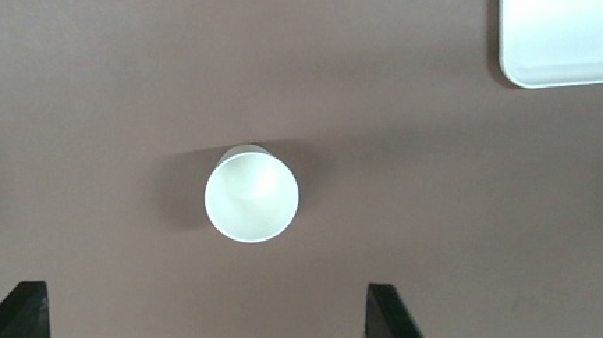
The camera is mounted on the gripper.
[request] Report the distance the cup lies ahead of the fingertips along the gripper's heading.
[reply] 0.307m.
[request] Which side of the fingers is the cup on, and how far over?
[reply] Right: 0.019m.
